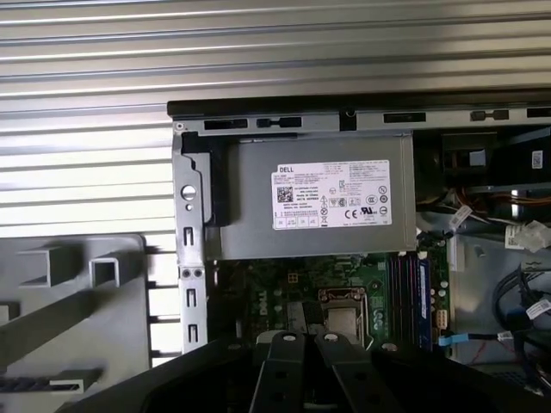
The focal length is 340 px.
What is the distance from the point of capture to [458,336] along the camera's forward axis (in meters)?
0.354

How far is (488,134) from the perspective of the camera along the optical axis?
8.75 inches

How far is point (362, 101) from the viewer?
211mm

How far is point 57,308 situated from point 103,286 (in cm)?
5.5

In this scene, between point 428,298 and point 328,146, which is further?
point 428,298

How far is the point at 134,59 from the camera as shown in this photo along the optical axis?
0.373 meters

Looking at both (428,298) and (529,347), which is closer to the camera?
(428,298)

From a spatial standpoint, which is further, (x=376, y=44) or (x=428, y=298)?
(x=376, y=44)

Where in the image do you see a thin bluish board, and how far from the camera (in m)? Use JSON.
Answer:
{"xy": [423, 297], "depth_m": 0.348}

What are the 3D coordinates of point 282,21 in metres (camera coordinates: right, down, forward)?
(0.007, -0.207, 0.371)

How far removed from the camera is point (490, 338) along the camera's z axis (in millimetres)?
364

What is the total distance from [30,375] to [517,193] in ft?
1.893

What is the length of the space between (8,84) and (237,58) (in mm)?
258

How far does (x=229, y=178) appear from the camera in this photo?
0.222 m

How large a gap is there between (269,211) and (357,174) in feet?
0.206

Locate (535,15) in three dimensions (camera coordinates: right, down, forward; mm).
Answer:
(285, -214, 370)

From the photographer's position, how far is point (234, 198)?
0.730ft

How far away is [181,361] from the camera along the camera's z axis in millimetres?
97
